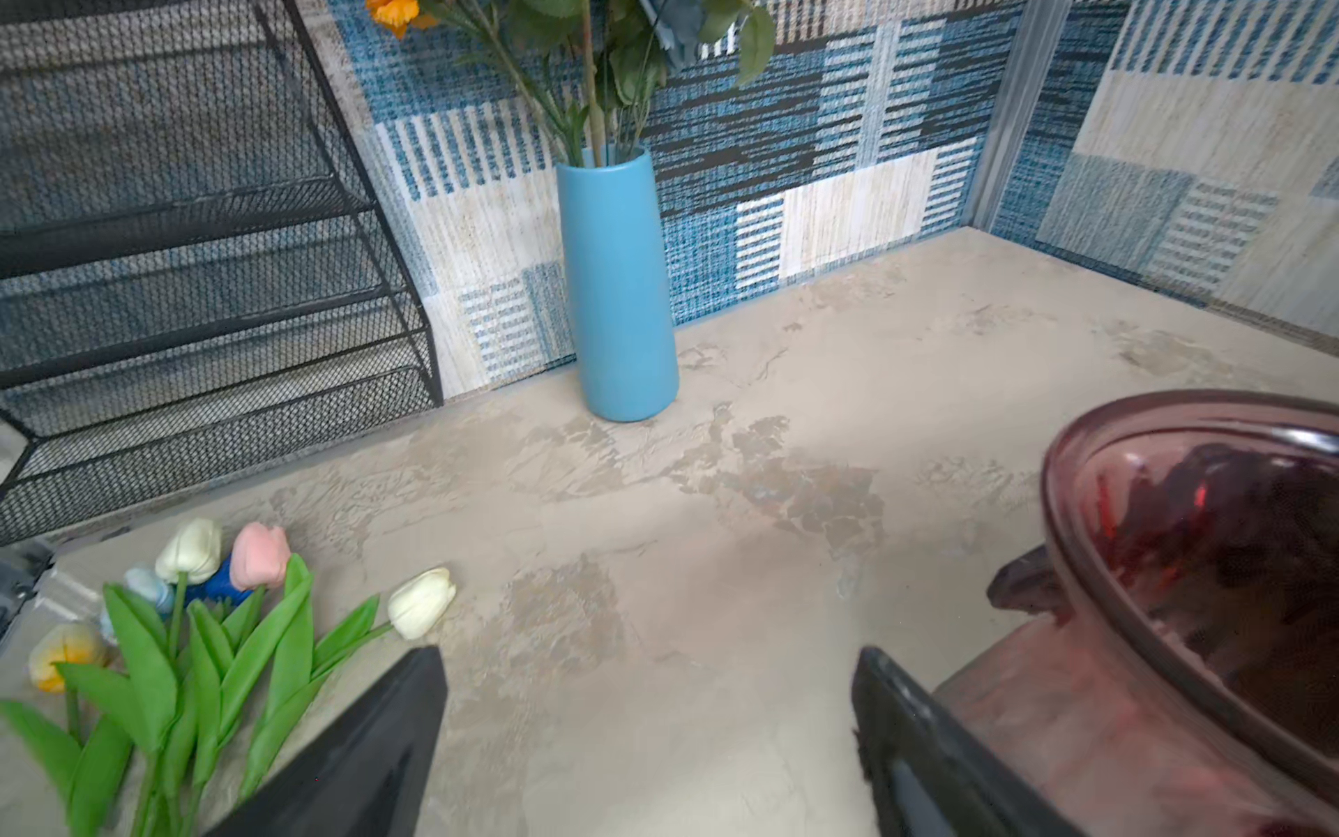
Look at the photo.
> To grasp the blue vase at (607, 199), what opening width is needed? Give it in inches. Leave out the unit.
3.3
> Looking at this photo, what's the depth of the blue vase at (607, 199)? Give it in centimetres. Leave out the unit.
33.7
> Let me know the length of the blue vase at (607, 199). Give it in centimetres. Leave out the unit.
20.7
